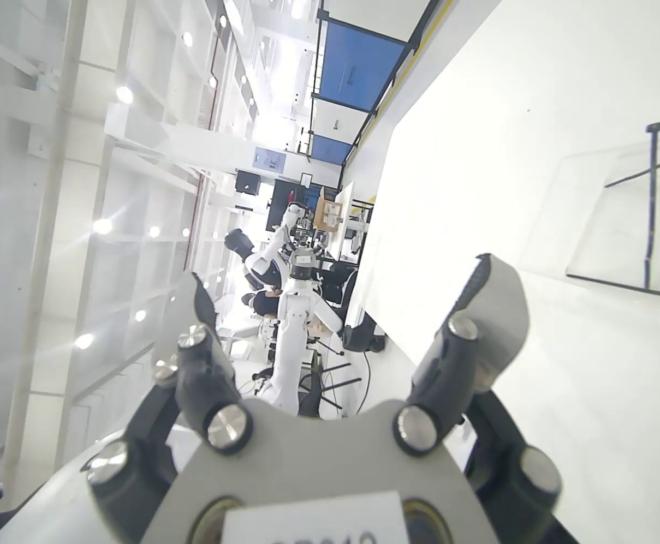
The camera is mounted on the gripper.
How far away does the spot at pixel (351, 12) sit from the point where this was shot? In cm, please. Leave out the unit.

221.7

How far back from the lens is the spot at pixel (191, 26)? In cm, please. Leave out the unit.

395.5

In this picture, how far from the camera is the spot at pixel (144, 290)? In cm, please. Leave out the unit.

478.3

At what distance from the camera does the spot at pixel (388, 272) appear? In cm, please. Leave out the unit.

59.5

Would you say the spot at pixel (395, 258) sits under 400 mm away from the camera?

nope

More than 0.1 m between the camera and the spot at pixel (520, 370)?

yep

